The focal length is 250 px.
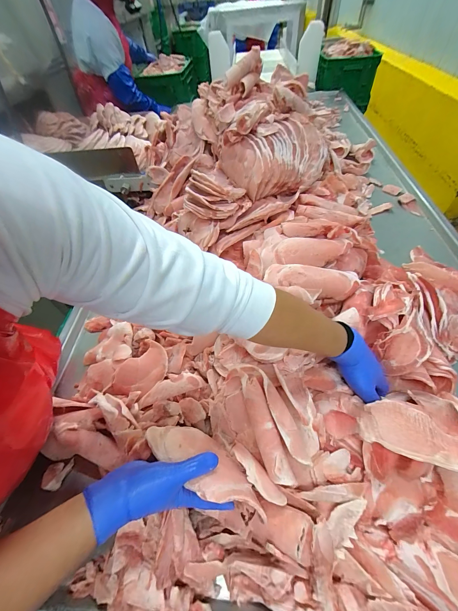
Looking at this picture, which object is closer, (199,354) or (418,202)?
(199,354)

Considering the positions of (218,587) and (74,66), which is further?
(74,66)

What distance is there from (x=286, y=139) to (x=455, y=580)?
2.911ft

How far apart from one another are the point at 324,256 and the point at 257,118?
0.420 meters

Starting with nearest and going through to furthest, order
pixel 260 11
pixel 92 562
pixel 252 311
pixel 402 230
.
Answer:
pixel 252 311 < pixel 92 562 < pixel 402 230 < pixel 260 11

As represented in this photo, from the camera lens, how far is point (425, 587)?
13.59 inches

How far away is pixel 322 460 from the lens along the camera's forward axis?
406 millimetres

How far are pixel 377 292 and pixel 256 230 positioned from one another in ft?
1.145

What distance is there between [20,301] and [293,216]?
62.3cm

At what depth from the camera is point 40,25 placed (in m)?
1.086

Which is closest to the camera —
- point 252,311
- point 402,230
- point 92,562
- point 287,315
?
point 252,311

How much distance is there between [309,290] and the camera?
574 millimetres

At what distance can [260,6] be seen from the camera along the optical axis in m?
1.671

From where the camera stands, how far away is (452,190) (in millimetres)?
1894

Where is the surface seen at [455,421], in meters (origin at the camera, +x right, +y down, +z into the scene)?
(0.365, 0.187, 0.410)

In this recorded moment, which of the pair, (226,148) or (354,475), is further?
(226,148)

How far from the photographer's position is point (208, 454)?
0.370 metres

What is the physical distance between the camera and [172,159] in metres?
0.942

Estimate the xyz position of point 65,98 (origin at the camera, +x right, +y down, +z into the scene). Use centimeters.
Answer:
(-80.4, -101.9, 125.5)

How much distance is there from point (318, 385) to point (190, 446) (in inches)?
9.99

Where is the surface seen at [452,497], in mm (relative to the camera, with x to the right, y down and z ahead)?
(332, 285, 379)

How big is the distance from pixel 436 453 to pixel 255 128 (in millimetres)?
776

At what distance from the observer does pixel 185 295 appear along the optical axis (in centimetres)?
28.1
